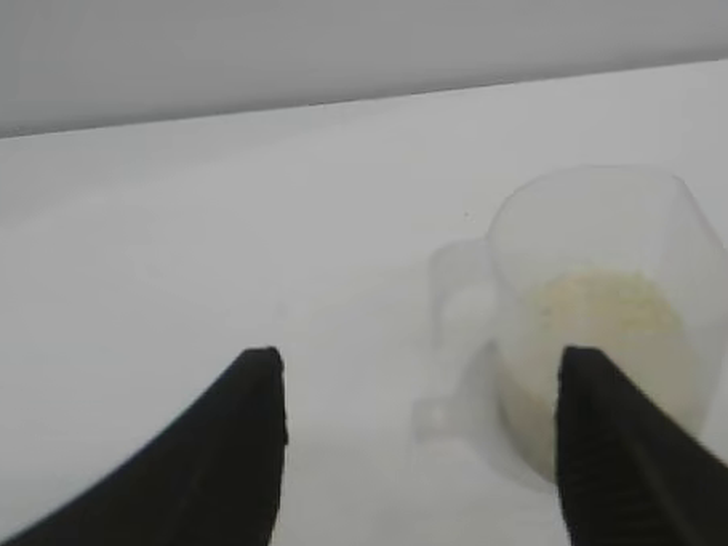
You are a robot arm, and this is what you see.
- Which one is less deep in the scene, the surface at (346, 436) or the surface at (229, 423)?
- The surface at (229, 423).
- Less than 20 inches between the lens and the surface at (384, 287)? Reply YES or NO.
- YES.
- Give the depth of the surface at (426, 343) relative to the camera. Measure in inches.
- 11.7 inches.
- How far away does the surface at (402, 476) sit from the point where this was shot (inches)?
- 10.1 inches.
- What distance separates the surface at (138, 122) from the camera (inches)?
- 17.4 inches.
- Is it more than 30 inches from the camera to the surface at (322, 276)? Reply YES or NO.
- NO.
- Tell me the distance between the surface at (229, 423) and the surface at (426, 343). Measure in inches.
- 8.0 inches.
